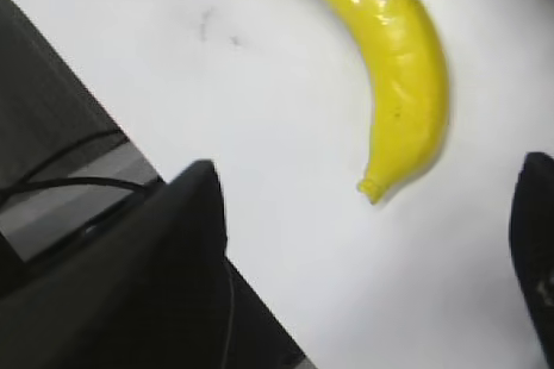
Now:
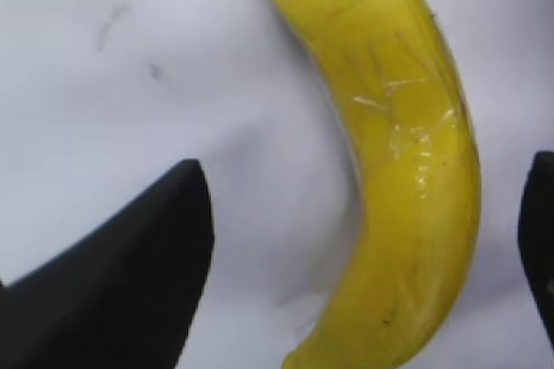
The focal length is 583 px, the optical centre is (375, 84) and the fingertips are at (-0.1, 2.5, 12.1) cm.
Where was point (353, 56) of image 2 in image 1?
out of view
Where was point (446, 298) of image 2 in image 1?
[434, 87]
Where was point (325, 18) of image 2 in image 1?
out of view
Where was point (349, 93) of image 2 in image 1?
out of view
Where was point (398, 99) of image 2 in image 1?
out of view
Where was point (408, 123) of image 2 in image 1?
out of view
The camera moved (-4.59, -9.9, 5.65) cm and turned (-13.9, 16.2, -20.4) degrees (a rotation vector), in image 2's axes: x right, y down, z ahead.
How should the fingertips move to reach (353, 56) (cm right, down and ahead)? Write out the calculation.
In image 1: out of view, so can't triangulate
Depth by eye ≈ 12.3 cm
Right of the camera = (x - centre x) × depth / focal length = (353 - 375) × 12.3 / 583 = -0.5 cm
Down from the camera = (y - centre y) × depth / focal length = (56 - 84) × 12.3 / 583 = -0.6 cm
From the fingertips = (right, down, depth) - fingertips = (-0.5, -0.6, 12.3) - (-0.1, 2.5, 12.1) = (-0.4, -3.1, 0.2) cm
Is that point where the fingertips would close? no
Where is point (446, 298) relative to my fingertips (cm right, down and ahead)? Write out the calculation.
In image 1: (434, 87)
Lens distortion: small
Without the rotation = (434, 87) rotated by (13.9, -16.2, 20.4) degrees = (291, -64)
Disparity in y = -64 - 298 = -362 px
Pixels from centre = -64 - 84 = -148 px
Depth = (focal length × move down - pixels from centre × move ahead) / disparity = (583 × (-9.9) - (-148) × 5.65) / (-362) = (-5771.7 - (-836.2)) / (-362) = -4935.5 / (-362) = 13.6 cm
Right of the camera = (x - centre x) × depth / focal length = (446 - 375) × 13.6 / 583 = 1.7 cm
Down from the camera = (y - centre y) × depth / focal length = (298 - 84) × 13.6 / 583 = 5.0 cm
From the fingertips = (right, down, depth) - fingertips = (1.7, 5.0, 13.6) - (-0.1, 2.5, 12.1) = (1.8, 2.5, 1.5) cm
Is that point where the fingertips would close? no
